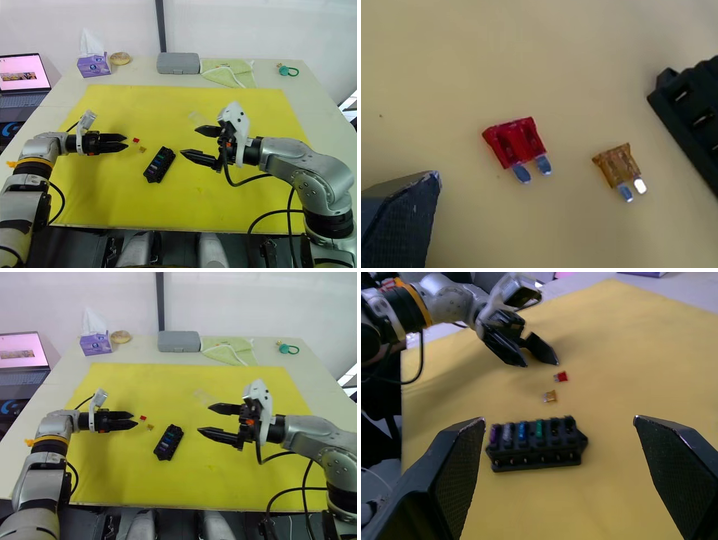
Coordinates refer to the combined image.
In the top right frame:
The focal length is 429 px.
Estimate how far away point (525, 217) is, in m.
0.115
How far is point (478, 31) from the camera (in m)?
0.149
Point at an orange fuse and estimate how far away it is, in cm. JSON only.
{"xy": [620, 168], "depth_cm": 14.7}
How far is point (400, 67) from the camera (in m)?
0.120
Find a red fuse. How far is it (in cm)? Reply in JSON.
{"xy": [517, 143], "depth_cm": 12.5}
